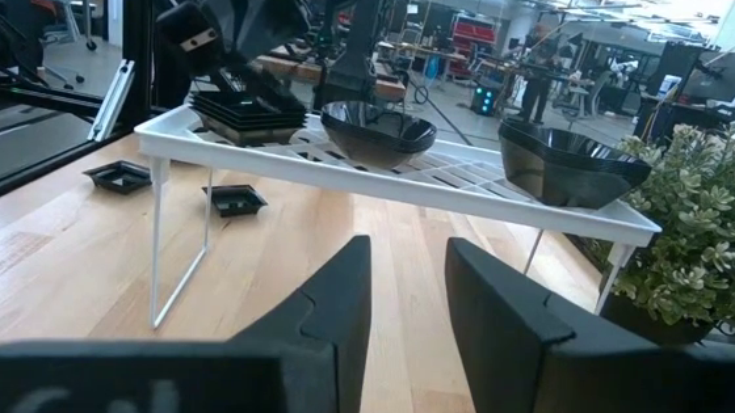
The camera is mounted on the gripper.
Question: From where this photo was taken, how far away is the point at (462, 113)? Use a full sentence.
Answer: The point at (462, 113) has a depth from the camera of 402.9 cm.

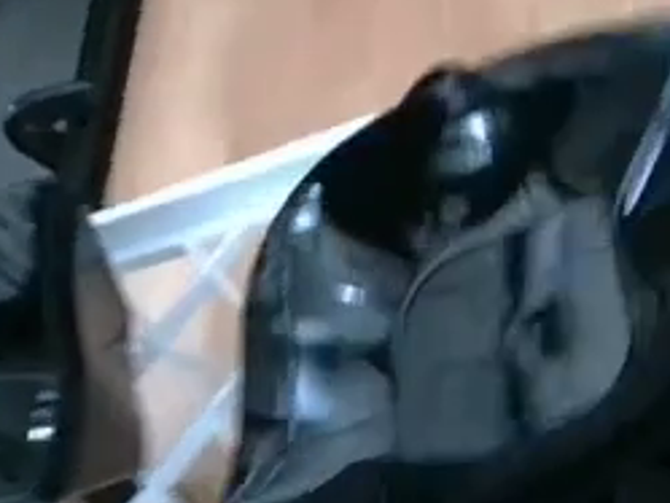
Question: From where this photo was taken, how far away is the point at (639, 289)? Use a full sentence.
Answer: The point at (639, 289) has a depth from the camera of 13.4 cm.

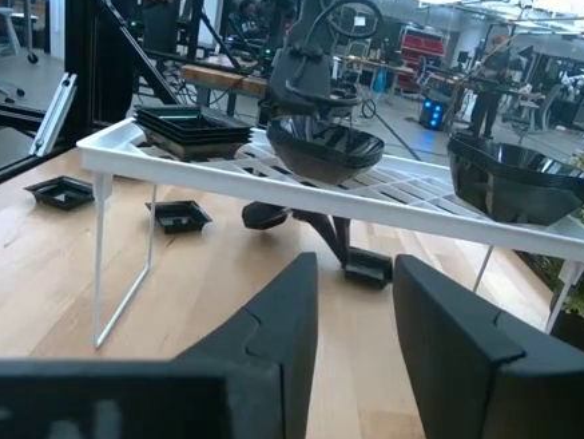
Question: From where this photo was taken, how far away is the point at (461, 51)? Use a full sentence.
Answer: The point at (461, 51) has a depth from the camera of 391.2 cm.

